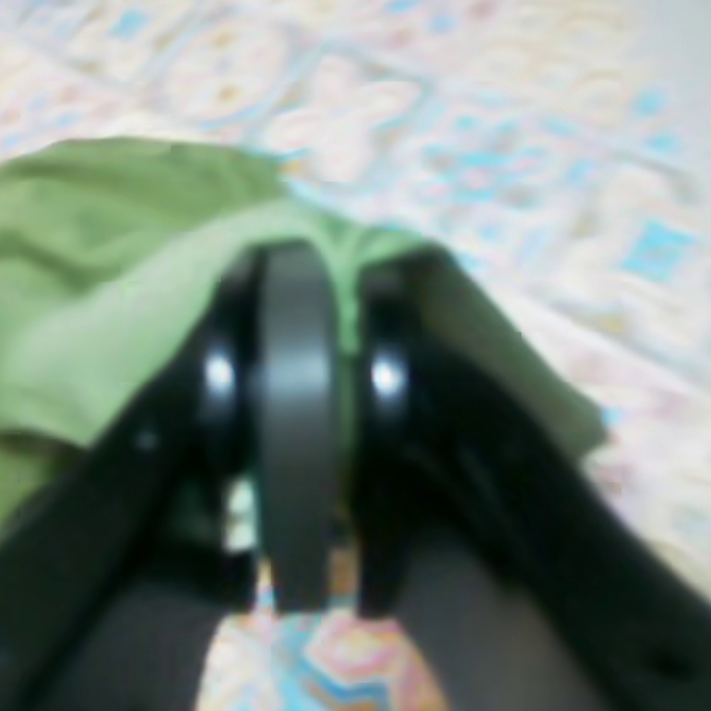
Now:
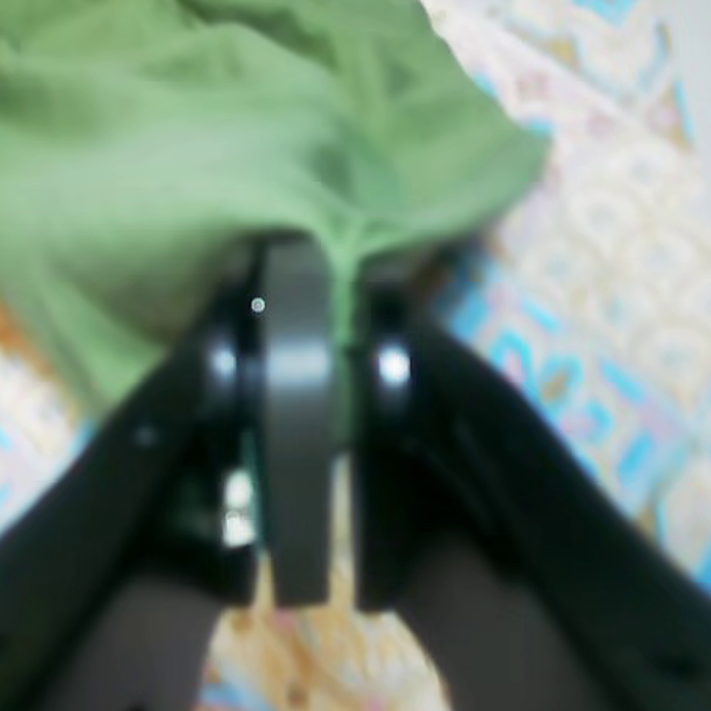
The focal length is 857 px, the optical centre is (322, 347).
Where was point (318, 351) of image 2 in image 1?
moved
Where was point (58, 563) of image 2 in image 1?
on the gripper
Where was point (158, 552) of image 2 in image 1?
on the gripper
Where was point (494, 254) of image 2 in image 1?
hidden
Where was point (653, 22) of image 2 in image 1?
out of view
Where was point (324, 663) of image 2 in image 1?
out of view
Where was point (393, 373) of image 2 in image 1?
on the gripper
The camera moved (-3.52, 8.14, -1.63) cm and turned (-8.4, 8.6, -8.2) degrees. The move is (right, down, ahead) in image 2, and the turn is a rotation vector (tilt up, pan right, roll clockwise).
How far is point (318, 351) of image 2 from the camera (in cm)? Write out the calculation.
Same point in image 1: it moved, so can't triangulate
Depth by eye ≈ 9.5 cm
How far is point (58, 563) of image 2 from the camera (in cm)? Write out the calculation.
Same point in image 1: it moves with the camera, so can't triangulate
Depth by eye ≈ 6.7 cm
